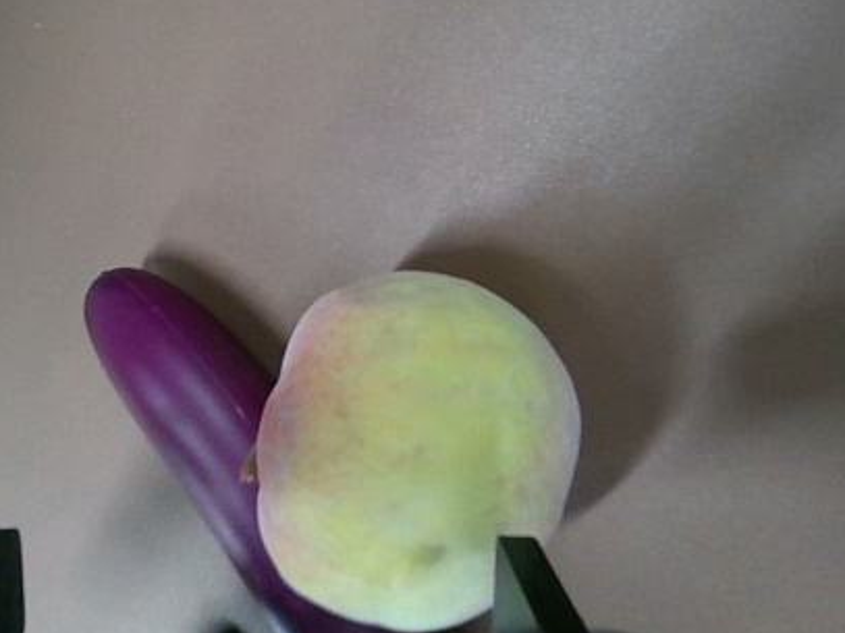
Tell me if the apple is wider than 100 millimetres. (Y/N) Answer: N
How far back from the lens is the apple? Report lengths in mm. No need to be exact. Write numbers in words. Answer: one hundred fifty-seven millimetres
